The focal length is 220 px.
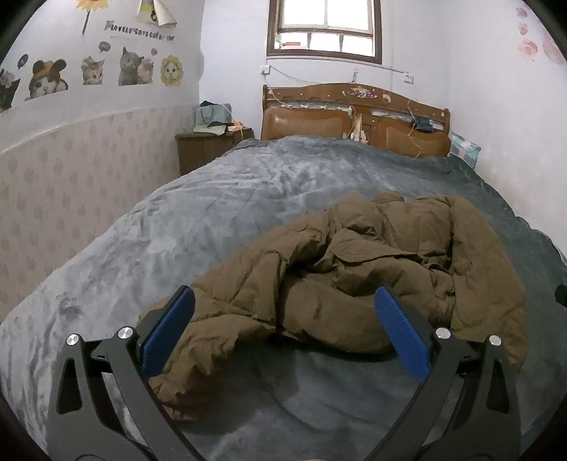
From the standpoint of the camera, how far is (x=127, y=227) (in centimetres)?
59.5

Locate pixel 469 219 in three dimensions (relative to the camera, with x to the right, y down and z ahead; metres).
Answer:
(0.417, -0.021, 0.351)

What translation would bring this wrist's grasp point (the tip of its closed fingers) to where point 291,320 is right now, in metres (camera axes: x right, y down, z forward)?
(0.013, 0.100, 0.169)

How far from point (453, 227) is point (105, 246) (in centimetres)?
94.8

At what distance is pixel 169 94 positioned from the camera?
1488 millimetres

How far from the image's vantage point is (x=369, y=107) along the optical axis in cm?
173.6

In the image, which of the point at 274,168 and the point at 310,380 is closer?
the point at 310,380

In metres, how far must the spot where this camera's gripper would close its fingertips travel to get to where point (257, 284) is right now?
0.210

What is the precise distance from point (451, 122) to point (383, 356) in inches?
89.74

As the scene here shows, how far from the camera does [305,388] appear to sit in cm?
25.4

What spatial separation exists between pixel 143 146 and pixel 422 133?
249.2cm

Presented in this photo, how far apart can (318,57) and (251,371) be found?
2.355 m

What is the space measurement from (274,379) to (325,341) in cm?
9.6

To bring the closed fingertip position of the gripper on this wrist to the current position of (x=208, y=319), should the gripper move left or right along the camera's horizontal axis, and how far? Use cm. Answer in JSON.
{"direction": "left", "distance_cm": 9.8}

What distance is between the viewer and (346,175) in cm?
111.4

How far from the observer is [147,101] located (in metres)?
1.266

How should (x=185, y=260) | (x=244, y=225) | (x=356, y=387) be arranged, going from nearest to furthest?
(x=356, y=387)
(x=185, y=260)
(x=244, y=225)

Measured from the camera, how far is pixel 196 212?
2.215 ft

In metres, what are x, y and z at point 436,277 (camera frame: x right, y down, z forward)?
(0.271, 0.086, 0.307)

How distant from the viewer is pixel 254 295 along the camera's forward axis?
0.327 m

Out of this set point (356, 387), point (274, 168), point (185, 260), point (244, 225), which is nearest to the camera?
point (356, 387)

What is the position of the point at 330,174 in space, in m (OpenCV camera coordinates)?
(0.251, -0.288, 1.105)

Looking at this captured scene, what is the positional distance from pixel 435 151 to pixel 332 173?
1.341m

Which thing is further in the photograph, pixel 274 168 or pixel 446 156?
pixel 446 156

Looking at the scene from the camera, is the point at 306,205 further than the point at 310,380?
Yes

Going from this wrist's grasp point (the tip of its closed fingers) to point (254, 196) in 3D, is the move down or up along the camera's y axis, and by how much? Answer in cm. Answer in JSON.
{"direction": "up", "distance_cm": 15.1}

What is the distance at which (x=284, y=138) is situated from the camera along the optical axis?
5.427ft
